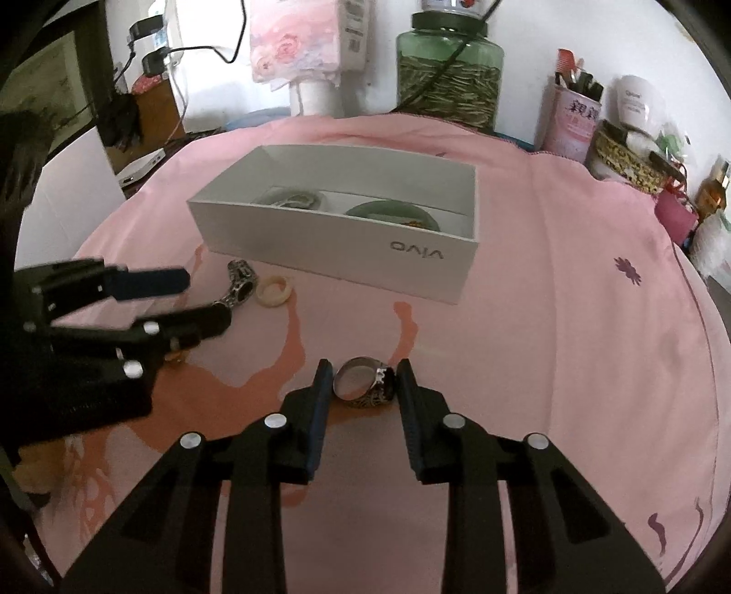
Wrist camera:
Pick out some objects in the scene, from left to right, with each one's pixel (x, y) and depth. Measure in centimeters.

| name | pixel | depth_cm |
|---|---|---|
| beige ring | [279, 299] | 15.7 |
| white box | [427, 264] | 13.6 |

